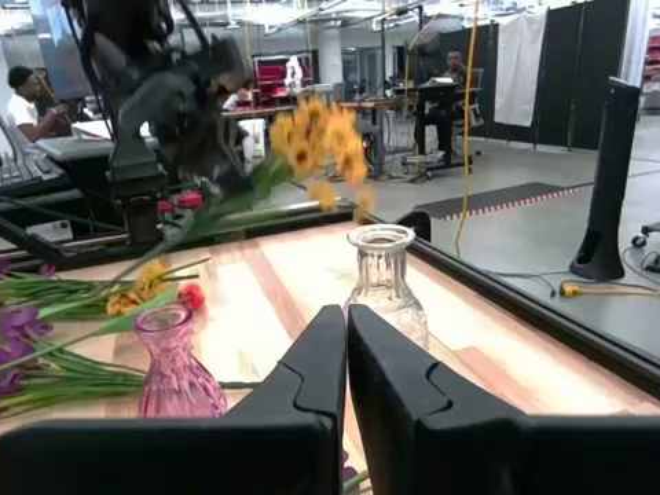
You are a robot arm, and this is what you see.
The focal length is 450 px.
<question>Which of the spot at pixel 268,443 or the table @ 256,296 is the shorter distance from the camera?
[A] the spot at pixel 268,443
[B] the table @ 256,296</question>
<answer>A</answer>
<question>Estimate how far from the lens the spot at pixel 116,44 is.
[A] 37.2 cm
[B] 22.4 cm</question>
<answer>A</answer>
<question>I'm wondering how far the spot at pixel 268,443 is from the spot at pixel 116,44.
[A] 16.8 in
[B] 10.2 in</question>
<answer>A</answer>
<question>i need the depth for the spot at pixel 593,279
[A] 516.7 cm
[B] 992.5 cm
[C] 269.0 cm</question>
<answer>C</answer>
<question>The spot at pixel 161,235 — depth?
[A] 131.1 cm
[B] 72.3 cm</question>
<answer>B</answer>
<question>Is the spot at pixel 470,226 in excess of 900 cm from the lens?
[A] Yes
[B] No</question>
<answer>B</answer>
